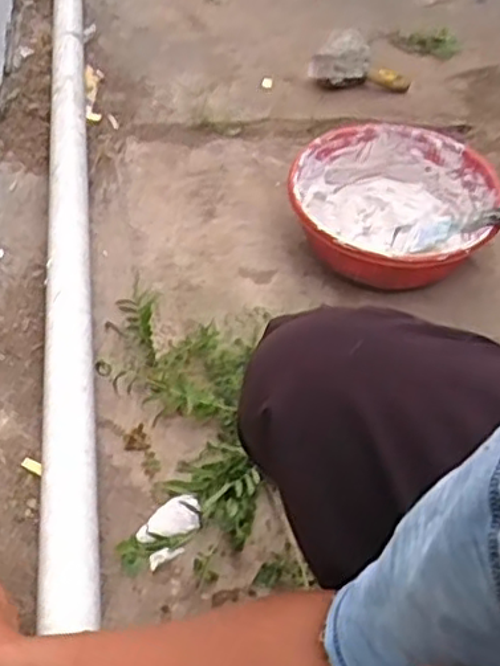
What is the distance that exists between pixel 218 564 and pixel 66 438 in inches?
7.32

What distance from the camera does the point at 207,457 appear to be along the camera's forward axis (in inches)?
31.58

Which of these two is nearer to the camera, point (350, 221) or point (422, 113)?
point (350, 221)

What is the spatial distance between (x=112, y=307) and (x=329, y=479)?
0.566 meters

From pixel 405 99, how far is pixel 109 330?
0.663 meters

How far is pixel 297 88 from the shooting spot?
129.4 cm

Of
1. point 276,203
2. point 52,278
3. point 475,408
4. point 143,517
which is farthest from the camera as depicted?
point 276,203

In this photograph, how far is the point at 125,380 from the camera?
0.835 m

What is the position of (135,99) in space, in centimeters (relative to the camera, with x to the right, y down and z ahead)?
(-18.5, -37.8, 126.6)

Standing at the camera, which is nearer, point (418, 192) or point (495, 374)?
point (495, 374)

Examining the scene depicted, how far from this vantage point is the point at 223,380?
0.833 metres

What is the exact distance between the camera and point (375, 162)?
3.506 ft

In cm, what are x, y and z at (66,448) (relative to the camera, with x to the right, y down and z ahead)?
(-16.0, 10.1, 67.2)

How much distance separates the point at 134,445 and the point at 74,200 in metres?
0.331

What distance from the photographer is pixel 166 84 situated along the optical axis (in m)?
1.276

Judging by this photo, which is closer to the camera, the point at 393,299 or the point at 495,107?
the point at 393,299

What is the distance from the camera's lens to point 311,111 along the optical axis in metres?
1.261

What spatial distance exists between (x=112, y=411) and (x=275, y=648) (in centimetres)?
45.2

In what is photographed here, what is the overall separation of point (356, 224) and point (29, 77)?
60.8 cm

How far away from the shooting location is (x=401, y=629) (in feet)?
1.056

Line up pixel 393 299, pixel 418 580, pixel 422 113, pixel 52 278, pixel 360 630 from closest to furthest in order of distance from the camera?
1. pixel 418 580
2. pixel 360 630
3. pixel 52 278
4. pixel 393 299
5. pixel 422 113

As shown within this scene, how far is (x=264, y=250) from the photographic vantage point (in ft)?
3.306

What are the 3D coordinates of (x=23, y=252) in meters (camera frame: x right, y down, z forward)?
(-0.294, -0.104, 1.003)
